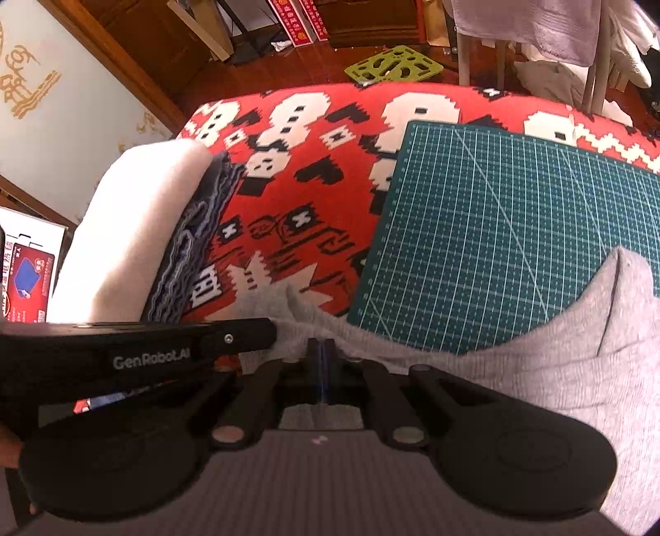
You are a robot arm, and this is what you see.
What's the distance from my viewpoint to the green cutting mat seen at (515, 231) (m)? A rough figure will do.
0.17
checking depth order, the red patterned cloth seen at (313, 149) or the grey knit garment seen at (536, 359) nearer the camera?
grey knit garment
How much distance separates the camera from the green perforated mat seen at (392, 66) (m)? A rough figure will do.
0.95
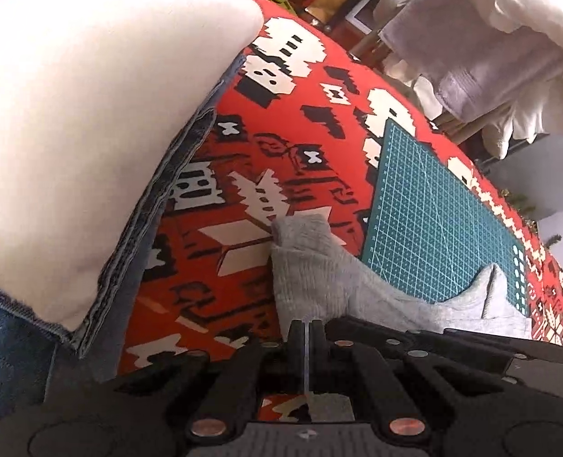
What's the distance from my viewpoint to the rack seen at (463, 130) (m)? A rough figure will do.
0.72
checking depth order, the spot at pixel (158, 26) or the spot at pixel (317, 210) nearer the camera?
spot at pixel (158, 26)
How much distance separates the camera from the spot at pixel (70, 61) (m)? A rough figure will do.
0.11
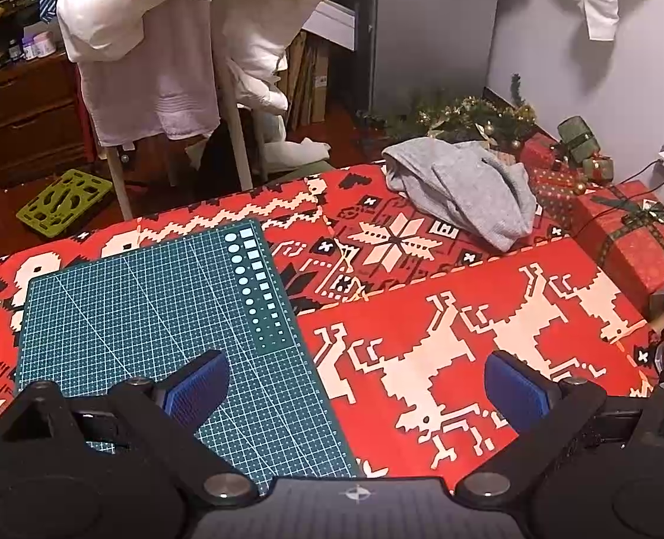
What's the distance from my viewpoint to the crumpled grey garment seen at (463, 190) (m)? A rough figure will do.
0.47
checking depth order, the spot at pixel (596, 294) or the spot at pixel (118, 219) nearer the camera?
spot at pixel (596, 294)
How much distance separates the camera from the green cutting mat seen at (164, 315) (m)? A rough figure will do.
0.42
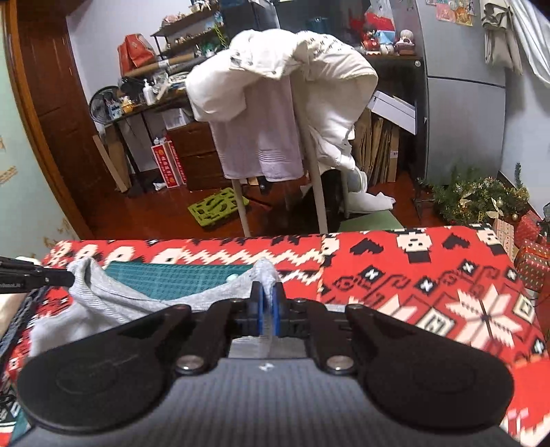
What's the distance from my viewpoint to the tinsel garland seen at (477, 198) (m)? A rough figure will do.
0.91
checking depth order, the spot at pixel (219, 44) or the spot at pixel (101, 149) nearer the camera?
spot at pixel (219, 44)
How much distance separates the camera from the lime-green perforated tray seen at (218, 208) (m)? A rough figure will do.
1.41
